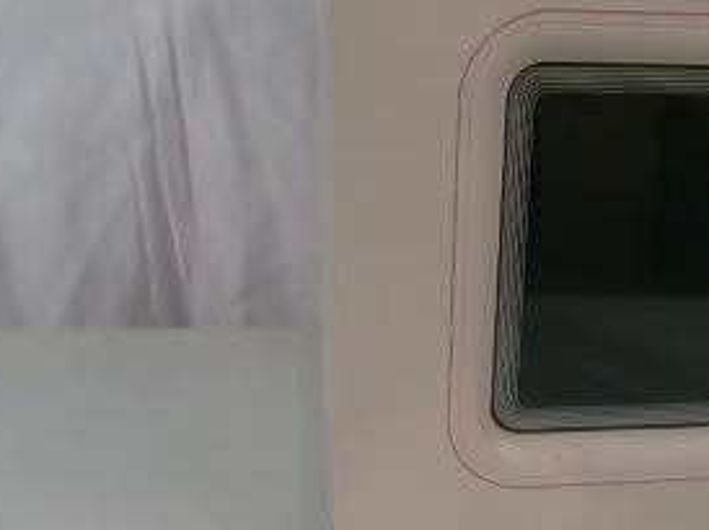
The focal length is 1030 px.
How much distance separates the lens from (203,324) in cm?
71.5

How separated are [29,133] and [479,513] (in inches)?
17.34

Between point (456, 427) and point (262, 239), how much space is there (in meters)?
0.373

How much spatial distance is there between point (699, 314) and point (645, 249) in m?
0.033

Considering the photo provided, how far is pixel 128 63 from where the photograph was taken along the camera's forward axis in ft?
2.171

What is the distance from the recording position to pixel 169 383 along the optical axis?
56.7 cm

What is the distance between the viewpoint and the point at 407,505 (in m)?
0.350

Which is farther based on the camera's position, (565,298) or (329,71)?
(565,298)

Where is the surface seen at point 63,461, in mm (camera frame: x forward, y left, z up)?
(490, 135, -92)

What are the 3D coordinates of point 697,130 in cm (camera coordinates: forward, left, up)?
(31.6, -10.8, 4.3)

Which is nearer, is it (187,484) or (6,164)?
(187,484)

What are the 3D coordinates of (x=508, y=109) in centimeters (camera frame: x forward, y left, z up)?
(30.8, -4.6, 4.6)

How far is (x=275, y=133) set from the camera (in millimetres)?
673

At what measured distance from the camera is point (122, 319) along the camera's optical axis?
0.714 metres

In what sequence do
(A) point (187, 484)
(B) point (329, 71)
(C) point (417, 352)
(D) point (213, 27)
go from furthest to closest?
(D) point (213, 27) > (A) point (187, 484) > (C) point (417, 352) > (B) point (329, 71)

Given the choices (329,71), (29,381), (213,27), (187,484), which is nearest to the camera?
(329,71)

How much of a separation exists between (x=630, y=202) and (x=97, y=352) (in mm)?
375

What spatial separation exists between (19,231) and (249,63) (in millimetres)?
188

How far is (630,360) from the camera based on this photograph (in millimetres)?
344

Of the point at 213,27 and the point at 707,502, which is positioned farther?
the point at 213,27

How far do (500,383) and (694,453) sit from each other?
77 mm

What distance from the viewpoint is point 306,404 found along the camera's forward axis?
53.8 cm

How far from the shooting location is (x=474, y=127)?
307 mm
